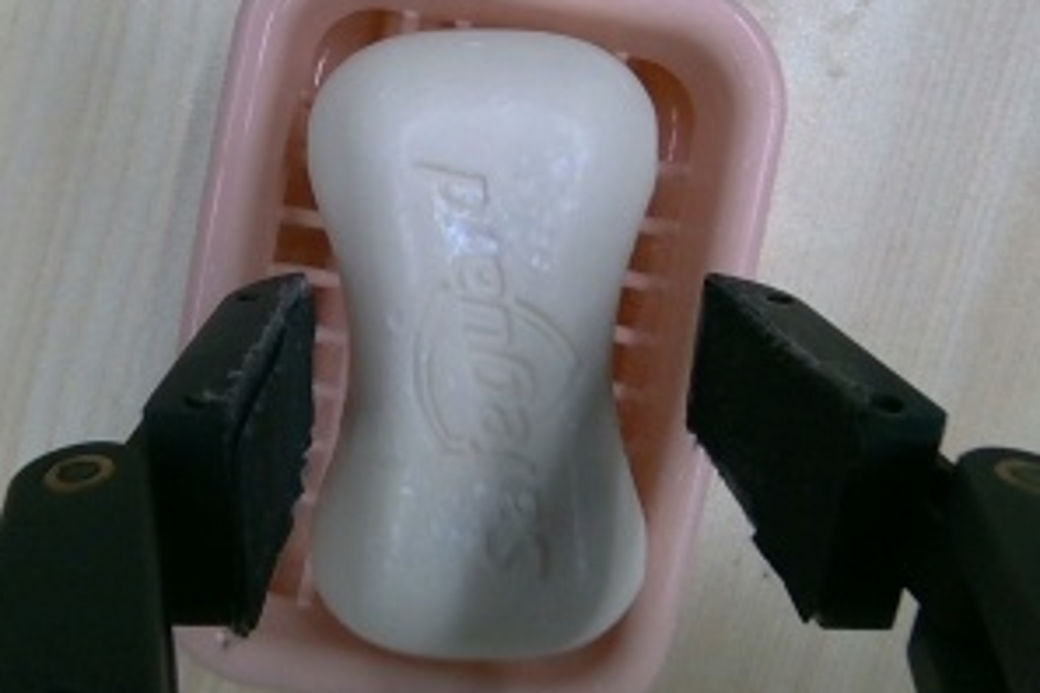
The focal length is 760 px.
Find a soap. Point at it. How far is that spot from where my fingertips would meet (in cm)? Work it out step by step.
Where the fingertips would meet: pixel (506, 327), depth ≈ 11.2 cm
Soap: pixel (484, 337), depth ≈ 10.1 cm
Forward = object depth − fingertip depth = 10.1 − 11.2 = -1.1 cm
Right of the fingertips ≈ -0.4 cm
Down from the fingertips ≈ 0.1 cm
Total distance = √(forward² + right² + down²) = √((-1.1)² + (-0.4)² + 0.1²) = 1.2 cm
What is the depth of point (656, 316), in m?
0.126
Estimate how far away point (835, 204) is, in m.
0.147
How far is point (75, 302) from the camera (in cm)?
14.9
